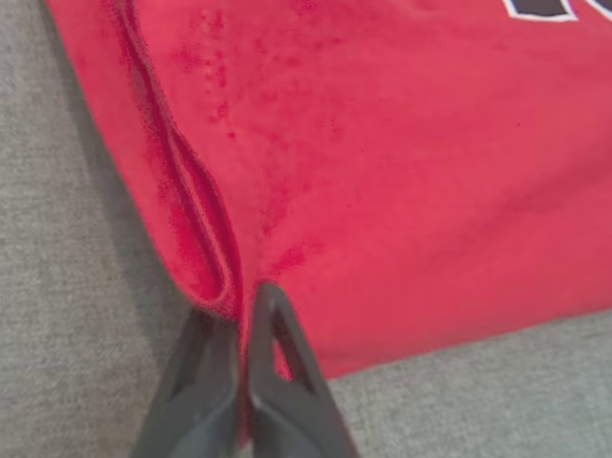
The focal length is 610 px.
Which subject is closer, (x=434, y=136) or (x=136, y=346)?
(x=136, y=346)

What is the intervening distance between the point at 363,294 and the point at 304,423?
60mm

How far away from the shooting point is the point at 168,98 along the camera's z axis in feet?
0.407

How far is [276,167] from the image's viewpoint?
0.137 meters

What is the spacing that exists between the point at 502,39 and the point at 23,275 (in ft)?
0.476

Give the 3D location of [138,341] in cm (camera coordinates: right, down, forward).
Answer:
(-3.3, 2.2, 11.7)

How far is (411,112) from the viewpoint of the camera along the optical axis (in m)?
0.157

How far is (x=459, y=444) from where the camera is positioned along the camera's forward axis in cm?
13.7

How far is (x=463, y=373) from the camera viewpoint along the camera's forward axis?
14.4 cm

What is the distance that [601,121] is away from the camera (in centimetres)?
18.2

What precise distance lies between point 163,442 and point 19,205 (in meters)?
0.069

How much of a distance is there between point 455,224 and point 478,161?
0.021 m

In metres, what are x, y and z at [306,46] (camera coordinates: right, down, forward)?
(0.000, -0.043, 0.146)

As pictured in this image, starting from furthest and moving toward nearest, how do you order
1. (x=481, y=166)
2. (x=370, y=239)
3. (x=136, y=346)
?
1. (x=481, y=166)
2. (x=370, y=239)
3. (x=136, y=346)

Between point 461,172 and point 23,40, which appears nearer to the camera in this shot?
point 23,40

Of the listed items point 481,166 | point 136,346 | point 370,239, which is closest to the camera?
point 136,346

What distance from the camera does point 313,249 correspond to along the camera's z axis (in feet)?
0.435

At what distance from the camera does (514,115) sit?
17.0cm

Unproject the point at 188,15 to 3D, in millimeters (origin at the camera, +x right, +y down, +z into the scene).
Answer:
(-25, -45, 130)

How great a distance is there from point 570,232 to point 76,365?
12.7cm

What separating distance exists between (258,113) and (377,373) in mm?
64

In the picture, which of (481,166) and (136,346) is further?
(481,166)

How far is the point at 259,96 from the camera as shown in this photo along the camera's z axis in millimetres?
139
